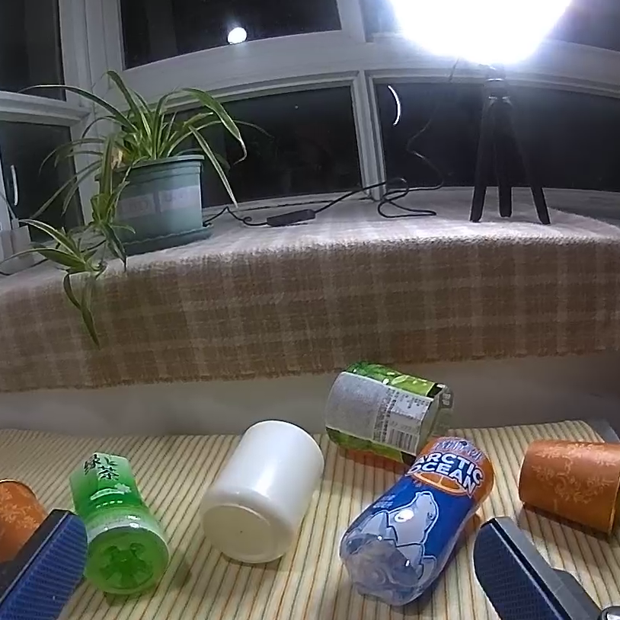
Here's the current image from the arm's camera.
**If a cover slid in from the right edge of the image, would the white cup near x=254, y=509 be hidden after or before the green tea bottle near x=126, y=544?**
before

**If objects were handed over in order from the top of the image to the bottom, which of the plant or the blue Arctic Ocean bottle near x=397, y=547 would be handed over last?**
the blue Arctic Ocean bottle

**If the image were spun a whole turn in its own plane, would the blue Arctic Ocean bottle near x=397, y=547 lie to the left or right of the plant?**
right

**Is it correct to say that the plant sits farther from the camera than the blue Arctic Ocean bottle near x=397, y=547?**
yes

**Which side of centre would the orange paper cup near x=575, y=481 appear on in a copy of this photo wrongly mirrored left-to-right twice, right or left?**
right

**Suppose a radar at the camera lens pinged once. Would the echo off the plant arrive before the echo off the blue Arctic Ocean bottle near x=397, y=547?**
no

